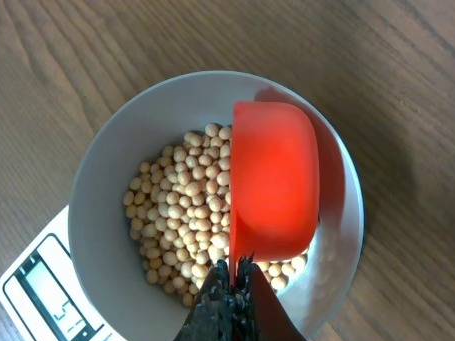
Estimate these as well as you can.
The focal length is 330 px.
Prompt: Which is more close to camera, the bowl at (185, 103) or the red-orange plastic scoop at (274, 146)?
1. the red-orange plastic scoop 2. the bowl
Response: 1

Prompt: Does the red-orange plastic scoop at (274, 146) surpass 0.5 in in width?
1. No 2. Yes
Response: 2

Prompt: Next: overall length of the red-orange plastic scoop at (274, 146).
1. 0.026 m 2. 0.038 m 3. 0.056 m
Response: 3

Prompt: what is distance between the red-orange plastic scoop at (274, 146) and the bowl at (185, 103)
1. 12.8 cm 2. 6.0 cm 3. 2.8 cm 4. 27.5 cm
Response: 2

